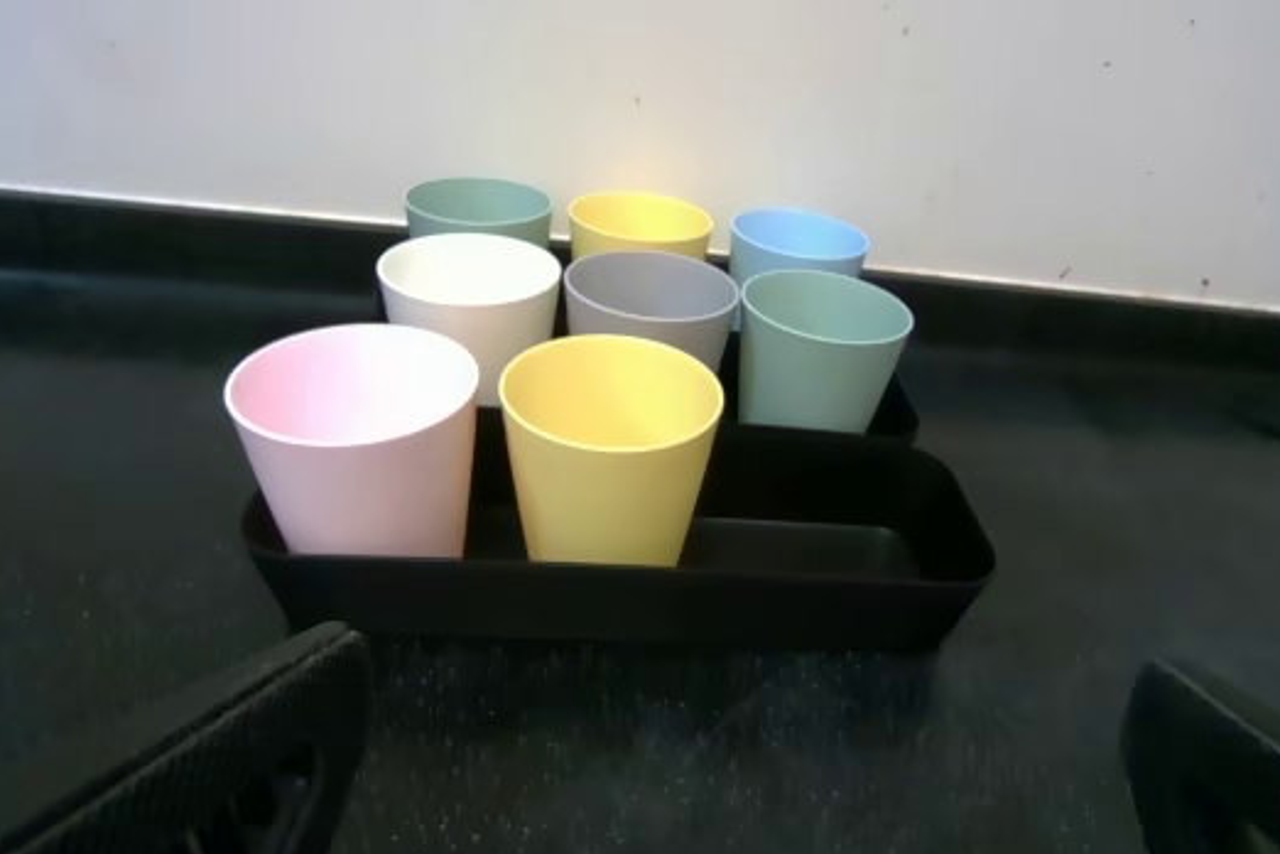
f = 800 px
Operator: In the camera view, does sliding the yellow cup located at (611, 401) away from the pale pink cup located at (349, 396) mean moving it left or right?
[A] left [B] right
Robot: [B] right
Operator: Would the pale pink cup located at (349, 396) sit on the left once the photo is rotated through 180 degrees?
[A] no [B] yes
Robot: [A] no
